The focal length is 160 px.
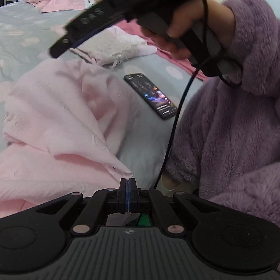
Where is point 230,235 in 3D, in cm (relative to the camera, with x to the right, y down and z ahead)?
(3.8, 3.9, 5.0)

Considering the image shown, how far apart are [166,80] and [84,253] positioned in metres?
0.49

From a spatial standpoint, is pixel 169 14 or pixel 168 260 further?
pixel 169 14

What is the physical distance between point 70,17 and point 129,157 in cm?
81.7

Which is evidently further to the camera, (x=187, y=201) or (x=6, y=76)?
(x=6, y=76)

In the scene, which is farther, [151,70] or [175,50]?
[151,70]

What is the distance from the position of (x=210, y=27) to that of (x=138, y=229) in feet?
0.69

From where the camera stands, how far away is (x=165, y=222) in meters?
0.06

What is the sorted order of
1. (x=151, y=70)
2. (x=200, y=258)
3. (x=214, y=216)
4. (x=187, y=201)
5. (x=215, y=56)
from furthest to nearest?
(x=151, y=70)
(x=215, y=56)
(x=187, y=201)
(x=214, y=216)
(x=200, y=258)

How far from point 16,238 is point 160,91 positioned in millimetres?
415

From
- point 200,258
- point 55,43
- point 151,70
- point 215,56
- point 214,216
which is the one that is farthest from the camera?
point 151,70

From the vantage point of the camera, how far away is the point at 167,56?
599 mm

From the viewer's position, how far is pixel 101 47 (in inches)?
14.19

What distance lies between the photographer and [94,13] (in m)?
0.12

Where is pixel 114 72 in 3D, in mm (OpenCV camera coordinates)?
(-64, -174, 389)

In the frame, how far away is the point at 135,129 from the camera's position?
30.8 cm

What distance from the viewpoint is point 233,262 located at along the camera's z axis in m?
0.04

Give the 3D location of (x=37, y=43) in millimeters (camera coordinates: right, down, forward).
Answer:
(-325, -319, 370)

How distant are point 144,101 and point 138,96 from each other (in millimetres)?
19

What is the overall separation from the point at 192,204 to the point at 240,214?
1.23 inches

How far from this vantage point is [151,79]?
1.445ft

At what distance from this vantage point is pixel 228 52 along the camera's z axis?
0.15 meters

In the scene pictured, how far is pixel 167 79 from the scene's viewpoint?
0.48 meters
